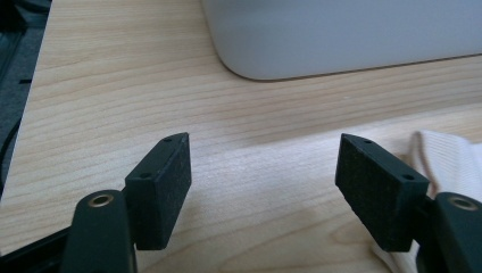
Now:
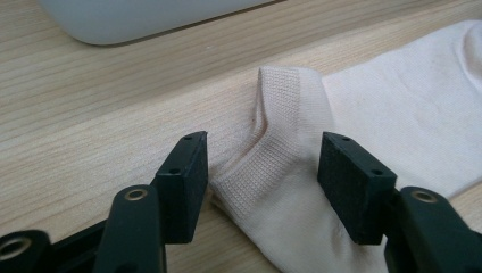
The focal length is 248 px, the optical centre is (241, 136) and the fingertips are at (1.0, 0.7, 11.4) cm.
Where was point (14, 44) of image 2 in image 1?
[174, 66]
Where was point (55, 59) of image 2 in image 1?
[210, 85]
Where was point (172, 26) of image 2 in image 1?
[316, 72]
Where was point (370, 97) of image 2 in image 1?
out of view
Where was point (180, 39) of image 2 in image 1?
[319, 85]
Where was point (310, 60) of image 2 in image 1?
[443, 126]
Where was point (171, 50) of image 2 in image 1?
[312, 94]
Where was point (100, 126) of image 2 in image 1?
[257, 155]
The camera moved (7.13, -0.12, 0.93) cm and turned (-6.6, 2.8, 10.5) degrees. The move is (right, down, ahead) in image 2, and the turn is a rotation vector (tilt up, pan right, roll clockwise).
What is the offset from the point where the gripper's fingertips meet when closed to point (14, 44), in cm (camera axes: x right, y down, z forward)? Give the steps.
Same point in image 1: (174, 66)
Lens distortion: small
Without the rotation = (174, 66) rotated by (6.6, -2.8, -10.5) degrees = (143, 48)
Disparity in x = 143 - 14 = 129 px
Pixels from centre = 143 - 241 = -98 px
Depth = (focal length × move right - pixels from centre × move ahead) / disparity = (248 × 7.13 - (-98) × 0.93) / 129 = (1768.24 - (-91.14)) / 129 = 1859.38 / 129 = 14.4 cm
Right of the camera = (x - centre x) × depth / focal length = (14 - 241) × 14.4 / 248 = -13.2 cm
Down from the camera = (y - centre y) × depth / focal length = (44 - 136) × 14.4 / 248 = -5.3 cm
Offset = (right, down, depth) - fingertips = (-13.2, -5.3, 14.4) - (1.0, 0.7, 11.4) = (-14.2, -6.0, 3.0) cm
Would closing now pinch that exact spot? no
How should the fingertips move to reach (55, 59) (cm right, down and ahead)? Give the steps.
Same point in image 1: (210, 85)
Lens distortion: small
Without the rotation = (210, 85) rotated by (6.6, -2.8, -10.5) degrees = (185, 62)
Disparity in x = 185 - 55 = 130 px
Pixels from centre = 185 - 241 = -56 px
Depth = (focal length × move right - pixels from centre × move ahead) / disparity = (248 × 7.13 - (-56) × 0.93) / 130 = (1768.24 - (-52.08)) / 130 = 1820.32 / 130 = 14.0 cm
Right of the camera ≈ -10.7 cm
Down from the camera ≈ -4.4 cm
Offset = (right, down, depth) - fingertips = (-10.7, -4.4, 14.0) - (1.0, 0.7, 11.4) = (-11.7, -5.1, 2.6) cm
Would closing now pinch that exact spot? no
